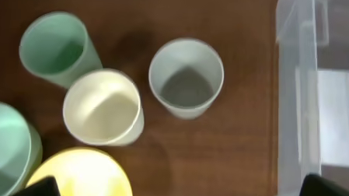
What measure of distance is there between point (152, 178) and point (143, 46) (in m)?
0.185

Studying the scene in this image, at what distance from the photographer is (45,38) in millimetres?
309

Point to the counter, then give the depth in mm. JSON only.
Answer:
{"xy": [236, 162], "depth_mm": 308}

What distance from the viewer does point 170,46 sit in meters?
0.269

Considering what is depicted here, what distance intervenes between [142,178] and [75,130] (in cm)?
10.4

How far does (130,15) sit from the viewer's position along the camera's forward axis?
0.388 m

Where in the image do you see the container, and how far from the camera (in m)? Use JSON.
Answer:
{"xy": [307, 75], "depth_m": 0.201}

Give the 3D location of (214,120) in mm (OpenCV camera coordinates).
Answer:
(52, 29, 327)

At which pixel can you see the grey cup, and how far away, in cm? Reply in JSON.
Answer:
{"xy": [186, 78], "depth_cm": 33.8}

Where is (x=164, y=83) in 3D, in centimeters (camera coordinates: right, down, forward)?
(-1.1, -1.8, 31.9)

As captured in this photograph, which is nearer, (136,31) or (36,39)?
(36,39)

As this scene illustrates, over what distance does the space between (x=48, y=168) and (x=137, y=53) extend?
0.613 ft

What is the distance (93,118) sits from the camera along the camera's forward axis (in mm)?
315

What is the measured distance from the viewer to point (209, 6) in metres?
0.383

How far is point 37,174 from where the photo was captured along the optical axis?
0.906ft

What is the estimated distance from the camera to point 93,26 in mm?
387

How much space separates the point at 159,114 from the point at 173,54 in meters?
0.088

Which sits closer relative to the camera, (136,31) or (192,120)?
(192,120)

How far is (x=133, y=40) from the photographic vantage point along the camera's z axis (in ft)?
1.228

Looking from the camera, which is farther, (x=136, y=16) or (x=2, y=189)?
(x=136, y=16)
